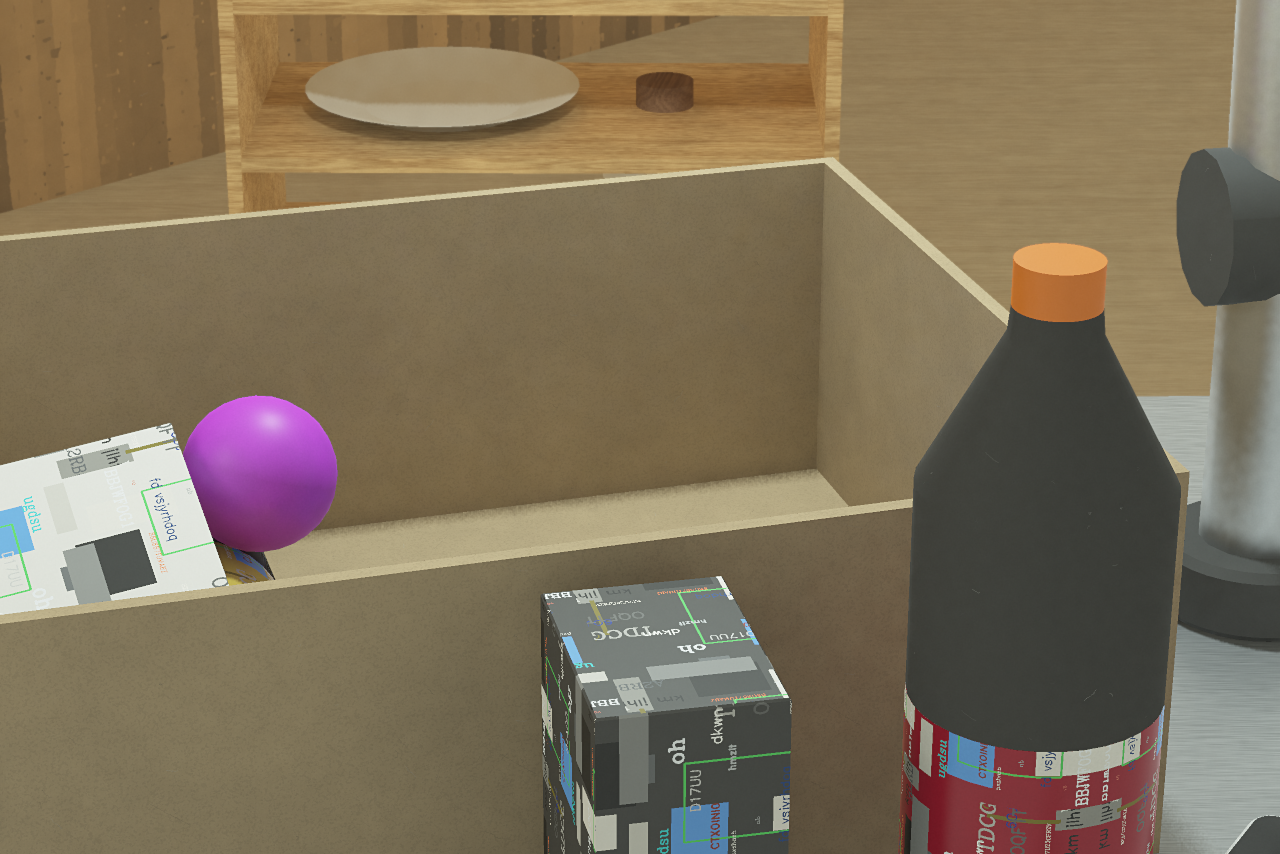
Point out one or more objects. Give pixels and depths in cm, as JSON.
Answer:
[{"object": "bottle", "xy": [1040, 591], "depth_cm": 96.9}]

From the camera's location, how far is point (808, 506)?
152.8cm

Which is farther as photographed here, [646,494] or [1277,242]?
[646,494]

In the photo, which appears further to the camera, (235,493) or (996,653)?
(235,493)

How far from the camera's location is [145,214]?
419.2 centimetres

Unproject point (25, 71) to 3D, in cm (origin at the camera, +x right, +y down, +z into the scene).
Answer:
(-84.5, -48.9, 415.7)

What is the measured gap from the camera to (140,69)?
4295 mm

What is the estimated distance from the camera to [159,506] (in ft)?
4.04

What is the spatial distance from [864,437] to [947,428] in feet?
1.64

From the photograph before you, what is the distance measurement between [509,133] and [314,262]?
4.041 ft

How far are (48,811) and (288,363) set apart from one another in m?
0.42

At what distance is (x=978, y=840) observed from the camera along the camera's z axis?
1.01m

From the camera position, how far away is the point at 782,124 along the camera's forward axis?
2.69 meters

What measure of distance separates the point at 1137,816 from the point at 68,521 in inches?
18.13

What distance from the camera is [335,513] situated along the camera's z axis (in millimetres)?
1501

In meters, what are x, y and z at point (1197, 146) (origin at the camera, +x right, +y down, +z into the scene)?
(0.826, -0.415, 4.475)

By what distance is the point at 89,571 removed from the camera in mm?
1206
